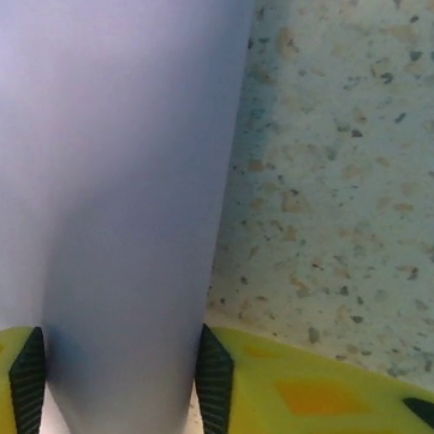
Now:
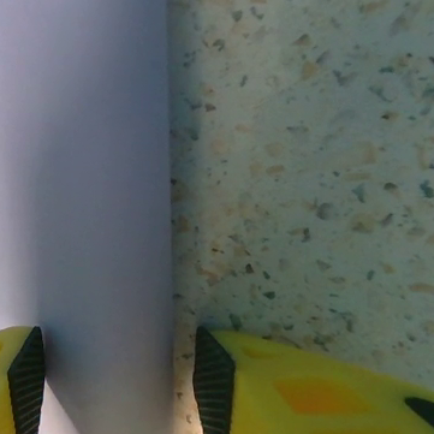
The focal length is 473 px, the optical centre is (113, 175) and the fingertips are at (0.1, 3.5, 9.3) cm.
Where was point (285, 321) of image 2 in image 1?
[365, 347]
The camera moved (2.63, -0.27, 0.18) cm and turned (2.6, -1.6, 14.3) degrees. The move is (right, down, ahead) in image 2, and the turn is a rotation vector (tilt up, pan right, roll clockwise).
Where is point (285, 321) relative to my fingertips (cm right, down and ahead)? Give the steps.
Same point in image 1: (365, 347)
Lens distortion: small
Without the rotation = (365, 347) rotated by (-2.6, 1.6, -14.3) degrees = (425, 303)
Shift in x = 425 - 285 = 140 px
Pixels from centre = 425 - 113 = 312 px
Depth = (focal length * move right - pixels from centre * move ahead) / shift = (473 * 2.63 - 312 * 0.18) / 140 = (1243.99 - 56.16) / 140 = 1187.83 / 140 = 8.5 cm
Right of the camera = (x - centre x) * depth / focal length = (285 - 113) * 8.5 / 473 = 3.1 cm
Down from the camera = (y - centre y) * depth / focal length = (321 - 175) * 8.5 / 473 = 2.6 cm
Offset = (right, down, depth) - fingertips = (3.1, 2.6, 8.5) - (0.1, 3.5, 9.3) = (3.0, -0.9, -0.8) cm
Between the fingers? maybe
